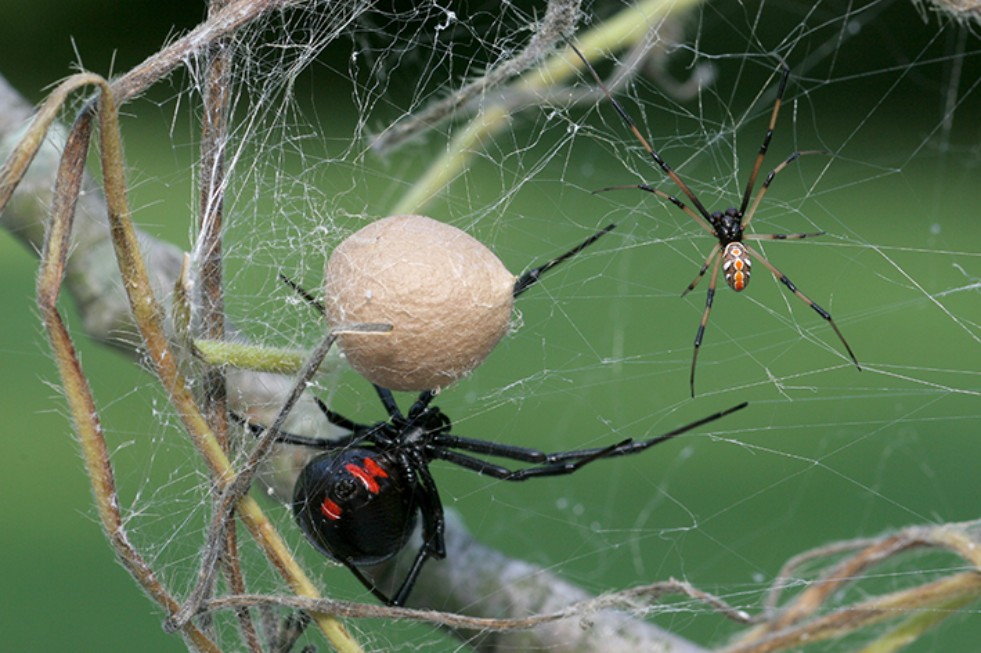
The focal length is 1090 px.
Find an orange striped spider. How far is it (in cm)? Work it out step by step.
Position in the image: (727, 220)
Endpoints: (574, 46), (859, 370)
Span in pixels = √((859 − 574)² + (370 − 46)²) = 432 px
Actual span ≈ 2.8 cm
Distance from the camera = focal length × actual span / span in pixels = 1090 × 2.8 / 432 = 7.1 cm
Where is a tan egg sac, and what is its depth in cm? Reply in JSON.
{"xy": [417, 302], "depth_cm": 5.3}
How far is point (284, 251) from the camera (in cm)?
6.7
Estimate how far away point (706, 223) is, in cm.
7.2
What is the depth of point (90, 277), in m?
0.08
